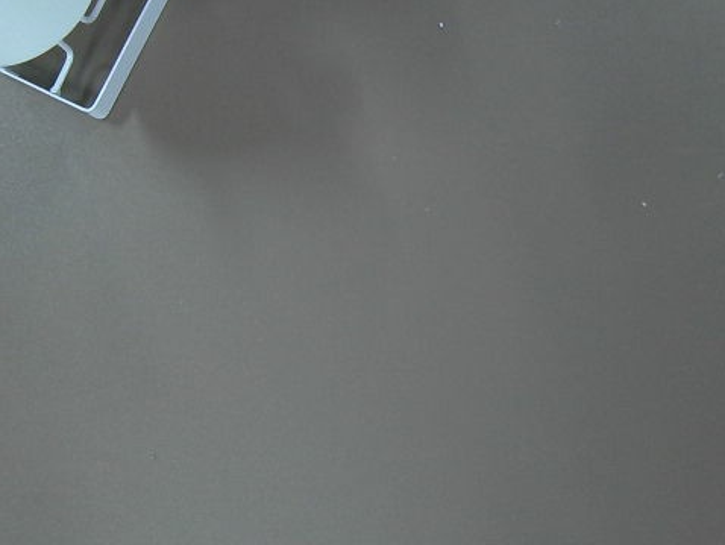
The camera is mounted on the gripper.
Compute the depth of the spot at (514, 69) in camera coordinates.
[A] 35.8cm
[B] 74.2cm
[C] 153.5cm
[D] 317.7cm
[A] 35.8cm
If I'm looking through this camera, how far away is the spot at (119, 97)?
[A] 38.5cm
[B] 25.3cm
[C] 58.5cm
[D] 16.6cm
[A] 38.5cm
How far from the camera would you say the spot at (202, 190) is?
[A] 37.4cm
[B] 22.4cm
[A] 37.4cm
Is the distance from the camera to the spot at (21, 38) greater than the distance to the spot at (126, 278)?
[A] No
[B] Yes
[A] No
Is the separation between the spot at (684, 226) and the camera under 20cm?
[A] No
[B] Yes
[A] No
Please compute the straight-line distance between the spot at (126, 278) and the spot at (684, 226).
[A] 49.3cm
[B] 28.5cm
[B] 28.5cm
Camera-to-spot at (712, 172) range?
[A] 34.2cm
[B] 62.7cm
[A] 34.2cm
